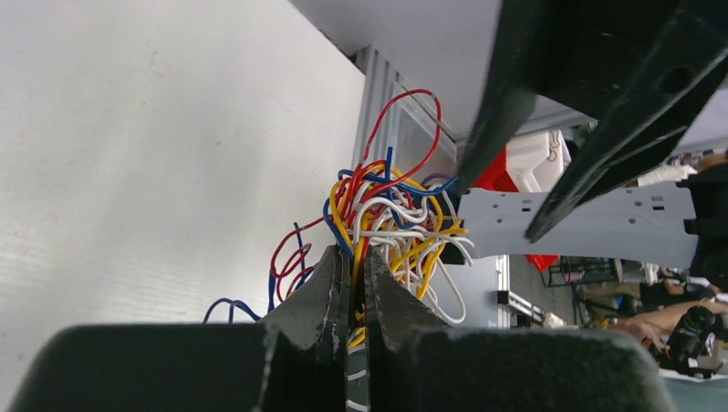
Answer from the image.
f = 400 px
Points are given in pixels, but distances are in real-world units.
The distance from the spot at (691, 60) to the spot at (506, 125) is 0.074 m.
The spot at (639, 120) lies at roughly 0.152 m from the camera.
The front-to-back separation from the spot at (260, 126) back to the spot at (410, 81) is 0.264 m.
